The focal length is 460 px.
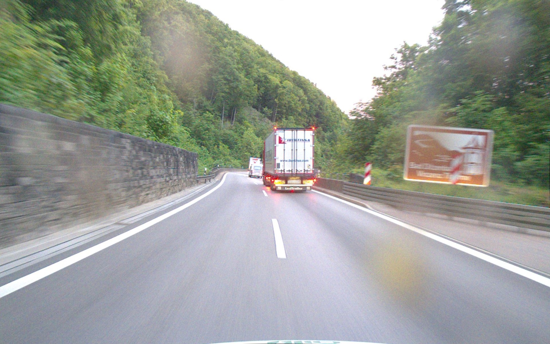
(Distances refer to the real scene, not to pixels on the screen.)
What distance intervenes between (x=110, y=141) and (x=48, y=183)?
440 centimetres

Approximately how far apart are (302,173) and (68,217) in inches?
726

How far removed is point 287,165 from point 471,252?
19808mm

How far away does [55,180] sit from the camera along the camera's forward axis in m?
10.6

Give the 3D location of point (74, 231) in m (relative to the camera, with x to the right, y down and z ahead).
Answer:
(-4.92, 1.42, 11.10)

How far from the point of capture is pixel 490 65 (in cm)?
3718

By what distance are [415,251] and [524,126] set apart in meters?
24.1

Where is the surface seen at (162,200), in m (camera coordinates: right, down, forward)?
(-5.43, 1.39, 21.50)

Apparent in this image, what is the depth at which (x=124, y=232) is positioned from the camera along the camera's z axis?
1153 cm

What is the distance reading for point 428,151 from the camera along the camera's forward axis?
68.1ft

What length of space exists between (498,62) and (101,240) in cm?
3432

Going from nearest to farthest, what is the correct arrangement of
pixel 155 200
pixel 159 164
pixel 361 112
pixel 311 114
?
pixel 155 200 → pixel 159 164 → pixel 311 114 → pixel 361 112

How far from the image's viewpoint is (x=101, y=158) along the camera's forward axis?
1372 cm

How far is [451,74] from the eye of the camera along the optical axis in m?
40.1

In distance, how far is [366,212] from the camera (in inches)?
672

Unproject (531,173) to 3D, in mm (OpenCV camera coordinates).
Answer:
(15879, 279, 29144)

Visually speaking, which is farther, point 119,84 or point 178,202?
point 119,84

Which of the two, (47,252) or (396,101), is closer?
(47,252)

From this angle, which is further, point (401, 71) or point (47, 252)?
point (401, 71)

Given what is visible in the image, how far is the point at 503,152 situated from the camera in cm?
2783

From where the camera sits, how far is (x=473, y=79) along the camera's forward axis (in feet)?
144

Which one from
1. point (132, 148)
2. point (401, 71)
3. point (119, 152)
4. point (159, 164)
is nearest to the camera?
point (119, 152)

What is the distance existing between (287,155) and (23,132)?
65.3 feet
